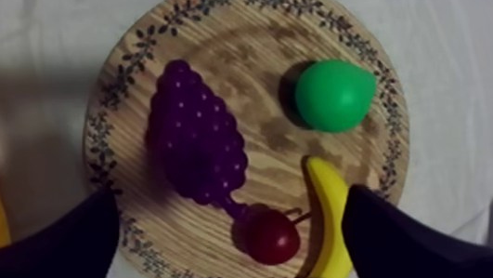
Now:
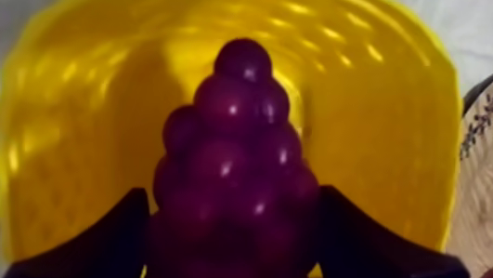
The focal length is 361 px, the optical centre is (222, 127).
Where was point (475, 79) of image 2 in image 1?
[128, 22]
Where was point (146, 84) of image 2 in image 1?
out of view
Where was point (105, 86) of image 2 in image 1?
out of view
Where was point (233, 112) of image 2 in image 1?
out of view
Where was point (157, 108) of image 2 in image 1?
out of view
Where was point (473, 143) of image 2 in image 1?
[131, 82]
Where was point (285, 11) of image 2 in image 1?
out of view
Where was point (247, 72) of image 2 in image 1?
out of view
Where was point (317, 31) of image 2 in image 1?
out of view
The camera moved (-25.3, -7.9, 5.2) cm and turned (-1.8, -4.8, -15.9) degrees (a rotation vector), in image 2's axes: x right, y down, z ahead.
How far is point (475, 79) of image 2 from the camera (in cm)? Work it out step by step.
Match in image 1: (128, 22)
Lens distortion: too large to triangulate
Depth by eye ≈ 25.8 cm
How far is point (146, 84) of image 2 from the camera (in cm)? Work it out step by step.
Match in image 1: out of view, so can't triangulate
Depth by eye ≈ 22.4 cm
